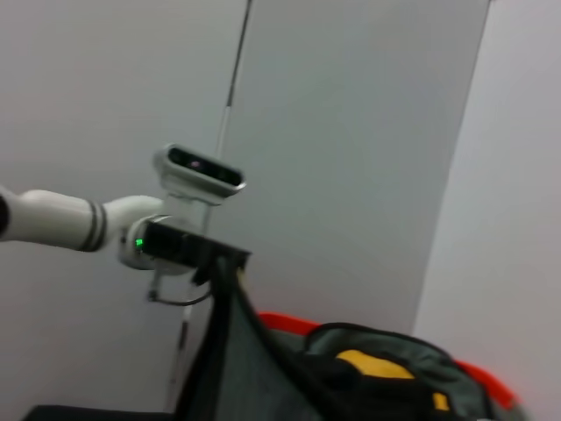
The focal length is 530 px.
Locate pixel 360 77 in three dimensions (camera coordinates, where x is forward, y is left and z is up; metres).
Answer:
(0.874, -0.122, 0.221)

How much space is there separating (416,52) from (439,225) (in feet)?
0.975

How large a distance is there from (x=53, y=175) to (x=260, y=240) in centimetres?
32.3

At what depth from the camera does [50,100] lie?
77.9 cm

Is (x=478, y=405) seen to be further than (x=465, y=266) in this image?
No

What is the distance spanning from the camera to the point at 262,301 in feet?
2.846

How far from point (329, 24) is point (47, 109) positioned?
0.447 m

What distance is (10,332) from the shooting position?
0.797 meters

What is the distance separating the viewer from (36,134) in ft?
2.548

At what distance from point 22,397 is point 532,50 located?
3.058ft

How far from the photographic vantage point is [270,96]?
84.3 centimetres

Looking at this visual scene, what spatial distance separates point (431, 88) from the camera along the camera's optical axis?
0.905 metres

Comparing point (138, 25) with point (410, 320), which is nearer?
point (138, 25)

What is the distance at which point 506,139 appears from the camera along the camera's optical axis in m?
0.831

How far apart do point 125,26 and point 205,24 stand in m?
0.117

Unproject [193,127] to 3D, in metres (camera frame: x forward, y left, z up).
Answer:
(0.820, 0.144, 0.131)

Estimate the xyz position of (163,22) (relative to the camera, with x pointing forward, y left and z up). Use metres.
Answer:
(0.801, 0.184, 0.285)

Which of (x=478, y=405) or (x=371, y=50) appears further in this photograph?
(x=371, y=50)

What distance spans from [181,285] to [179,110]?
0.272 meters

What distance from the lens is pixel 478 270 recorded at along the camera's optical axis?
83.5 cm

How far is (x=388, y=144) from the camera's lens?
896mm
